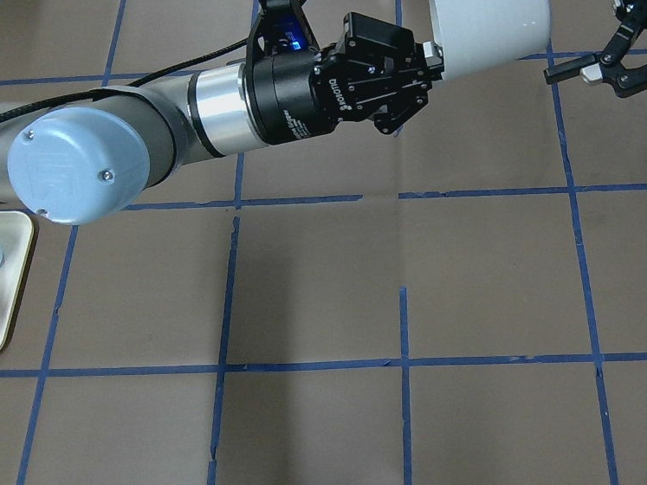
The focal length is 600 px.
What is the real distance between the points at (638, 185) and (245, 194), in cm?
57.2
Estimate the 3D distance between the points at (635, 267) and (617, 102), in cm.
26.6
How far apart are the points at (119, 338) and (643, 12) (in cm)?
74.0
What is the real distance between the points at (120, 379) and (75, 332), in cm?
9.9
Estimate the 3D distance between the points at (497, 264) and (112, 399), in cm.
54.0
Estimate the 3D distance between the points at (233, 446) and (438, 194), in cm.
43.2
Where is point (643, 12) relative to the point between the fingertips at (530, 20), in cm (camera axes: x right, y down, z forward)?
6.9, 0.7, -4.0
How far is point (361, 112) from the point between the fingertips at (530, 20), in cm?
15.6
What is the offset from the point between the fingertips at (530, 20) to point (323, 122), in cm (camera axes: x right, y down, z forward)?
-16.2, 7.2, 4.1
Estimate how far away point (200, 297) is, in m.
0.835
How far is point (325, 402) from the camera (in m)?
0.770
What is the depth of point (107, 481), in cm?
74.6
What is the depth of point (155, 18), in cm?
105.0
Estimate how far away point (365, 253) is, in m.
0.851
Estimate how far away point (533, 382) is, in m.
0.768
